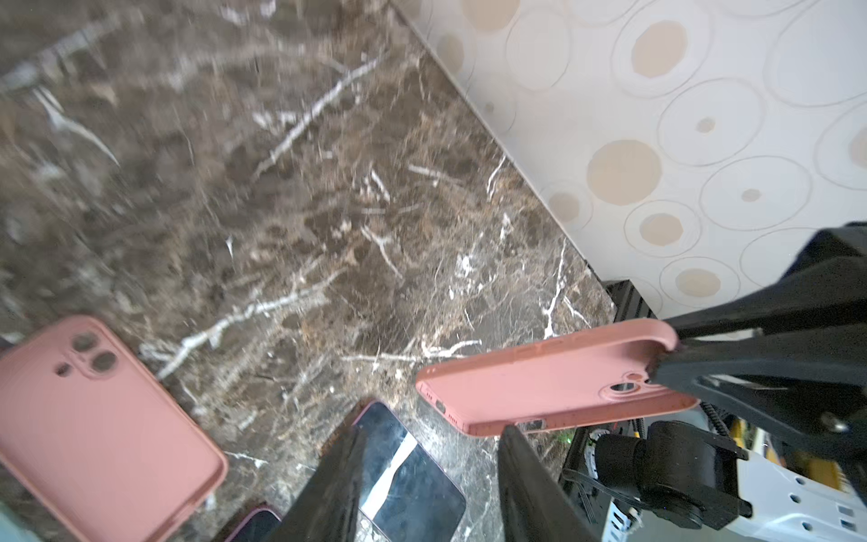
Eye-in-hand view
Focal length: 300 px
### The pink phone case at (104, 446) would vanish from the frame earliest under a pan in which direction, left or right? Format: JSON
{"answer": "right"}

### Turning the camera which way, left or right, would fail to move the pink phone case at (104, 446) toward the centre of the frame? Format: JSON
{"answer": "right"}

